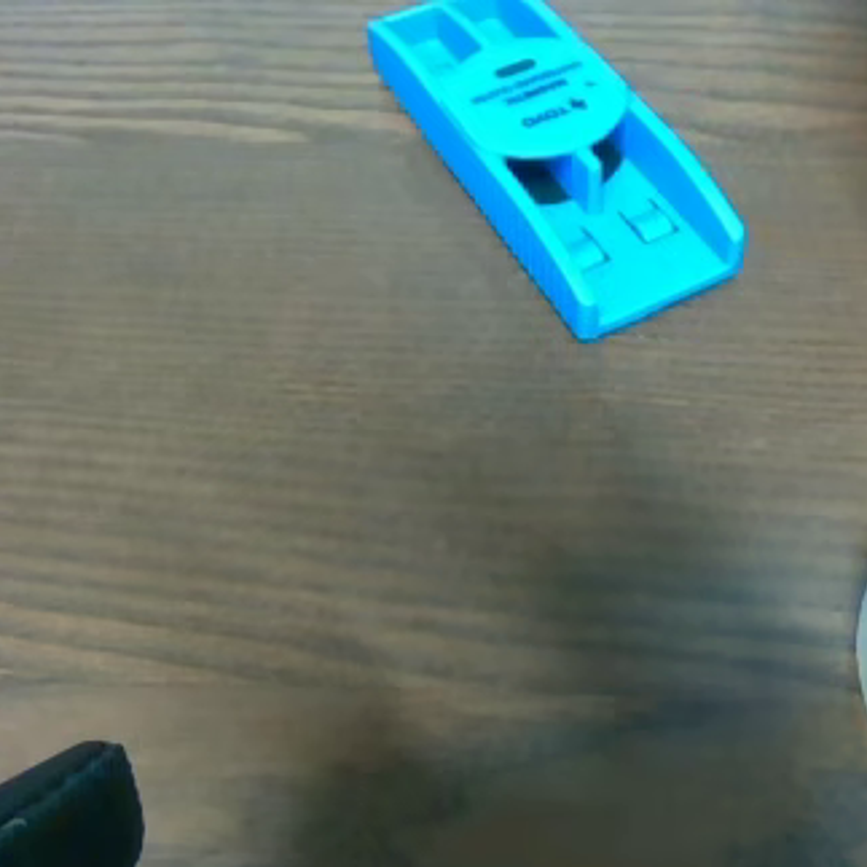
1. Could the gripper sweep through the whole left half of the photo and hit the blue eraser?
no
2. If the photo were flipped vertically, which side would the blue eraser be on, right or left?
right
